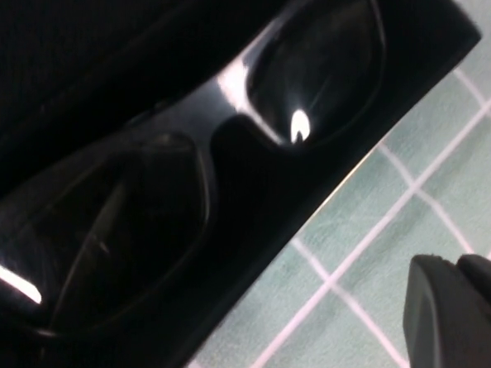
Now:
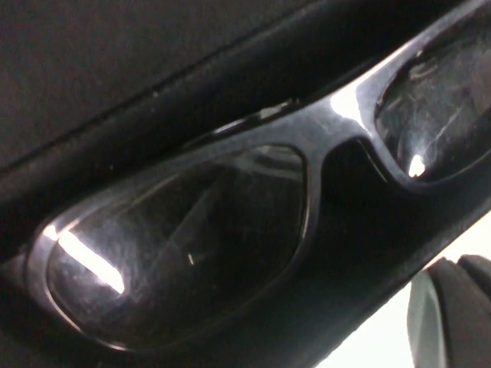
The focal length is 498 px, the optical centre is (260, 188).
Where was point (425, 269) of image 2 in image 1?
moved
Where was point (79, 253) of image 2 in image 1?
out of view
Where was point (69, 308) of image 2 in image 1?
out of view
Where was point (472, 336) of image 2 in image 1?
on the gripper
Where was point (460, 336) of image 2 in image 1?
on the gripper
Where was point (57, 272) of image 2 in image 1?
out of view
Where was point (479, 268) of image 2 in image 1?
on the gripper
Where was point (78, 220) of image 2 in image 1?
out of view
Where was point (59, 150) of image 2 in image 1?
out of view
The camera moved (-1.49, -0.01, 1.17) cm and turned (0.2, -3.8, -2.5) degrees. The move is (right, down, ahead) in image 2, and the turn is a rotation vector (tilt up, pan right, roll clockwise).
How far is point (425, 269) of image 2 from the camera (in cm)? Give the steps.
In image 1: it moved, so can't triangulate
Depth by eye ≈ 10.3 cm
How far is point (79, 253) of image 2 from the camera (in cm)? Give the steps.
In image 1: out of view, so can't triangulate
Depth by eye ≈ 8.8 cm
